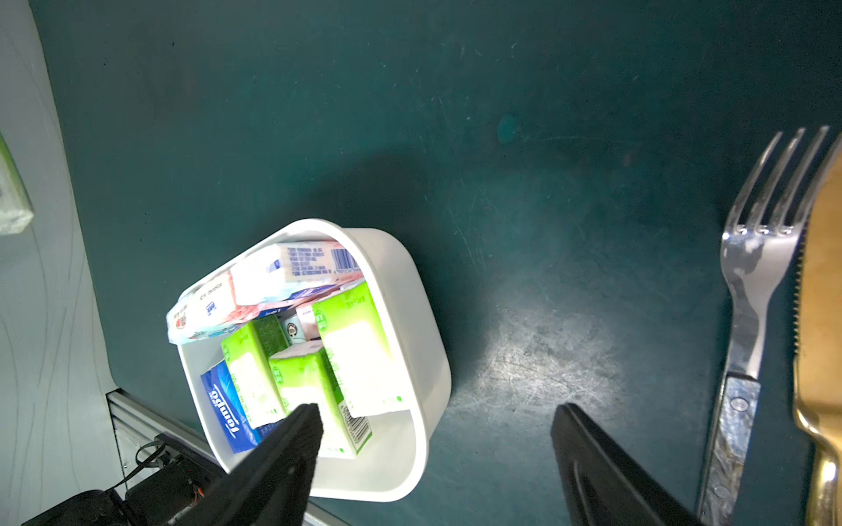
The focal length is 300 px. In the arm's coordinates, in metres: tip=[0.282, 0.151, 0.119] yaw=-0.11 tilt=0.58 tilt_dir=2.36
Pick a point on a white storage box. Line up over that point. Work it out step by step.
White storage box: at (381, 475)
Where the gripper would land: (511, 323)
Offset right in the picture ~ -0.066 m
Offset up in the picture ~ -0.086 m
Picture right, in the arm's axes = (cos(yaw), sin(yaw)) = (cos(-0.11), sin(-0.11)) = (0.994, -0.110)
Picture up, in the arm's axes = (-sin(yaw), cos(yaw)) = (0.110, 0.994)
Move = offset right * picture right + offset up * picture up = -0.066 * (0.994, -0.110) + (-0.086) * (0.110, 0.994) = (-0.075, -0.078) m
Target = tip + move = (0.282, 0.151) + (-0.075, -0.078) = (0.207, 0.073) m
Distance to move = sqrt((-0.075)**2 + (-0.078)**2) = 0.108 m
Lined up before the move (within 0.02 m)? 0.108 >= 0.02, so no
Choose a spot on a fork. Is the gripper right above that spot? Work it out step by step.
Fork: at (758, 247)
Where the gripper would land: (511, 323)
Offset right in the picture ~ 0.110 m
Offset up in the picture ~ 0.052 m
Picture right, in the arm's axes = (cos(yaw), sin(yaw)) = (cos(-0.11), sin(-0.11)) = (0.994, -0.110)
Picture up, in the arm's axes = (-sin(yaw), cos(yaw)) = (0.110, 0.994)
Move = offset right * picture right + offset up * picture up = 0.110 * (0.994, -0.110) + 0.052 * (0.110, 0.994) = (0.115, 0.040) m
Target = tip + move = (0.282, 0.151) + (0.115, 0.040) = (0.397, 0.191) m
Distance to move = sqrt(0.115**2 + 0.040**2) = 0.122 m
Lined up (within 0.02 m)? 0.122 >= 0.02, so no
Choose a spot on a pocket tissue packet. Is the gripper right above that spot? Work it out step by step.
Pocket tissue packet: at (244, 437)
Where the gripper would land: (511, 323)
Offset right in the picture ~ -0.211 m
Offset up in the picture ~ -0.112 m
Picture right, in the arm's axes = (cos(yaw), sin(yaw)) = (cos(-0.11), sin(-0.11)) = (0.994, -0.110)
Picture up, in the arm's axes = (-sin(yaw), cos(yaw)) = (0.110, 0.994)
Move = offset right * picture right + offset up * picture up = -0.211 * (0.994, -0.110) + (-0.112) * (0.110, 0.994) = (-0.222, -0.088) m
Target = tip + move = (0.282, 0.151) + (-0.222, -0.088) = (0.060, 0.063) m
Distance to move = sqrt((-0.222)**2 + (-0.088)**2) = 0.239 m
Lined up (within 0.02 m)? 0.239 >= 0.02, so no
